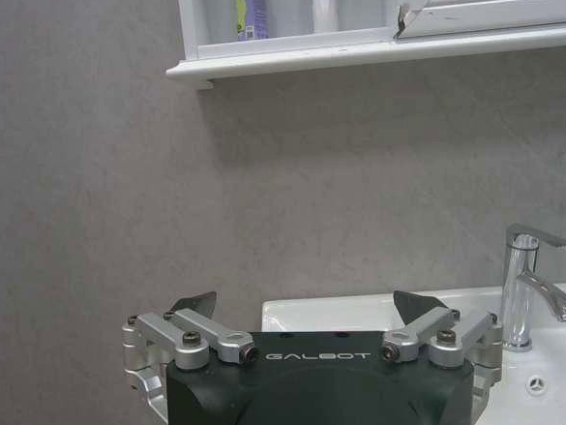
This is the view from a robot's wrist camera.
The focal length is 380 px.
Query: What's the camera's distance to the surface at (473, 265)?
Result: 64.4cm
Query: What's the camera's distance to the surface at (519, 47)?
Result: 47.5cm
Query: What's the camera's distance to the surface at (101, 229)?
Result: 68.3cm
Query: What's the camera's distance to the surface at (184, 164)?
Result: 64.5cm
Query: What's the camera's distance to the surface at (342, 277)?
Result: 66.2cm
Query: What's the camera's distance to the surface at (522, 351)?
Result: 57.6cm
